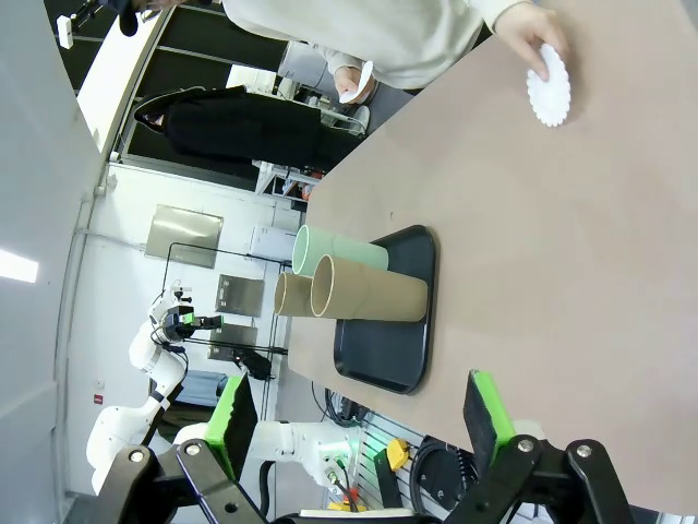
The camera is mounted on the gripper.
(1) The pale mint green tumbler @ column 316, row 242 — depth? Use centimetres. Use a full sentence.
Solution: The range from the camera to the pale mint green tumbler @ column 316, row 242 is 63 centimetres.
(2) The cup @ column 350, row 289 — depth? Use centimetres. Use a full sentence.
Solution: The range from the camera to the cup @ column 350, row 289 is 51 centimetres.
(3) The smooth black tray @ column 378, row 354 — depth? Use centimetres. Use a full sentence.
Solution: The range from the camera to the smooth black tray @ column 378, row 354 is 68 centimetres.
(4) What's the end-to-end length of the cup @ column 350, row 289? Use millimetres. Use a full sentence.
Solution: Judging from the image, the cup @ column 350, row 289 is about 166 millimetres long.
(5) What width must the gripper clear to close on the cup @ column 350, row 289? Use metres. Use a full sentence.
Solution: The real-world width of the cup @ column 350, row 289 is close to 0.07 metres.
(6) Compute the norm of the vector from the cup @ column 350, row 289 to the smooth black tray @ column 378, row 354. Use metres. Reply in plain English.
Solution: Straight-line distance, the cup @ column 350, row 289 to the smooth black tray @ column 378, row 354: 0.22 metres.
